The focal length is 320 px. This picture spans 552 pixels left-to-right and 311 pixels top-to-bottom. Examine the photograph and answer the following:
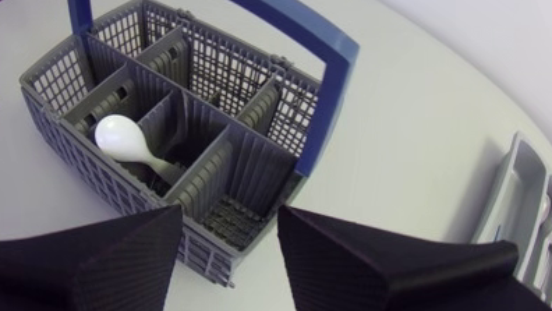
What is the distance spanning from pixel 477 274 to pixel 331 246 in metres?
0.042

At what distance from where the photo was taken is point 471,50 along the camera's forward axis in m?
0.566

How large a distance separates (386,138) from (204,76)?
242mm

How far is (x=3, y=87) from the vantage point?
301 millimetres

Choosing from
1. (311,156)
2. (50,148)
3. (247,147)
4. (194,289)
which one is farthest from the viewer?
(50,148)

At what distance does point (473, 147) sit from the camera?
1.413 feet

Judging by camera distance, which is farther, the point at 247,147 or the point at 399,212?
the point at 399,212

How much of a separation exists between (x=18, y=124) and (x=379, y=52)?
0.545m

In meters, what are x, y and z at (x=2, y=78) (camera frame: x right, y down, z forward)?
(-0.375, -0.100, 0.307)

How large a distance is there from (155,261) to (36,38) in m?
0.467

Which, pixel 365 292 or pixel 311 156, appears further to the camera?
pixel 311 156

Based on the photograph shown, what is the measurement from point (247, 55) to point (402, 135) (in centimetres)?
24.9

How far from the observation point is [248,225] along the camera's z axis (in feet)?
0.921

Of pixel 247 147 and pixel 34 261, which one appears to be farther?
pixel 247 147

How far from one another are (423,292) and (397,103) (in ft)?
1.394

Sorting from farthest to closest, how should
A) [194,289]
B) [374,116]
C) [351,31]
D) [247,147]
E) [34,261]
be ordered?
[351,31], [374,116], [194,289], [247,147], [34,261]

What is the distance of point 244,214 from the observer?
284 mm

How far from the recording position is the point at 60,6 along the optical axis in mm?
407

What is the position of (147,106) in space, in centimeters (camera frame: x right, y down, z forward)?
(-11.0, -4.1, 25.4)

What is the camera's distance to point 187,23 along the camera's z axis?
0.264 m

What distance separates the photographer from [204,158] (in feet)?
0.676

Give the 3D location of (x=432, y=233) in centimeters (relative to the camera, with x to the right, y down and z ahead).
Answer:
(18.6, 9.4, 33.4)

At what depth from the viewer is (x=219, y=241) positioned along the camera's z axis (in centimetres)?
16.8
